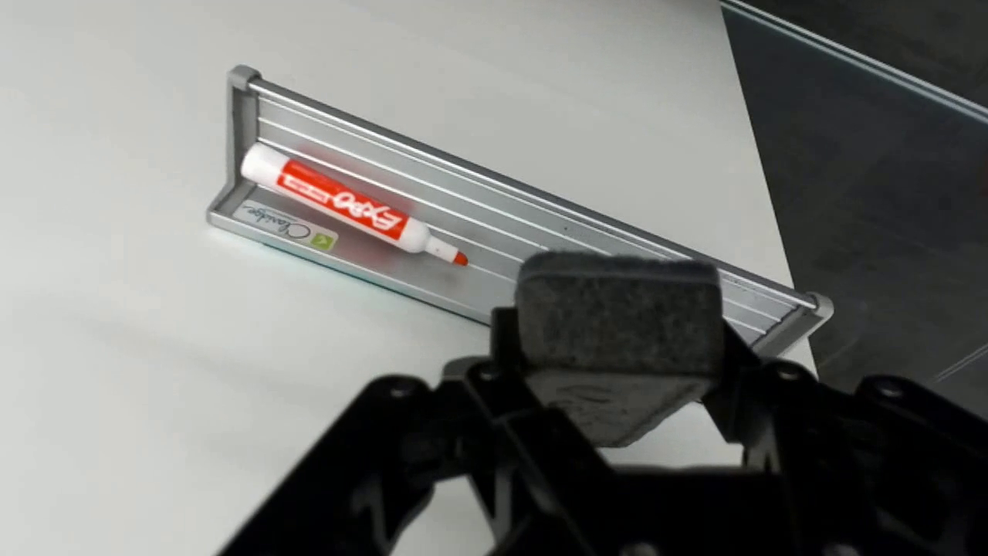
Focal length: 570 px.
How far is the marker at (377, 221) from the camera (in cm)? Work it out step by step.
Real span ≈ 11.8 cm
Edges: (245, 157), (466, 264)
Apparent span = √((466 - 245)² + (264 - 157)²) = 246 px
Depth = focal length · real span / apparent span = 570 · 11.8 / 246 = 27.3 cm
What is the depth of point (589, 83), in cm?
57.8
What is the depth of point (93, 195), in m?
0.268
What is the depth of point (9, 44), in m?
0.313
